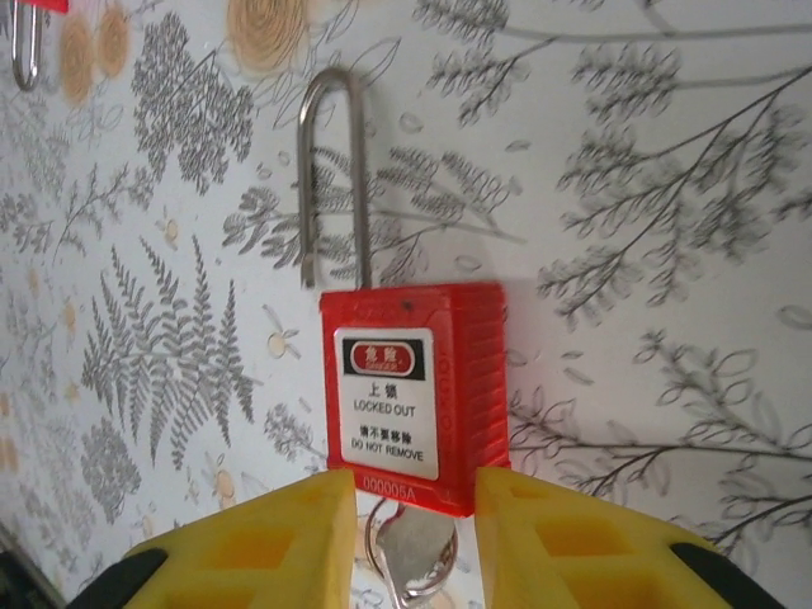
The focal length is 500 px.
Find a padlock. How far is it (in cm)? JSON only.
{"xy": [412, 352], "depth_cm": 9.8}
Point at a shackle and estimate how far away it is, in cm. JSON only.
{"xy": [331, 79], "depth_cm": 13.3}
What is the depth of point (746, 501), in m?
0.084
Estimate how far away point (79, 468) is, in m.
0.283
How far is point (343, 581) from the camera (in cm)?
8.0
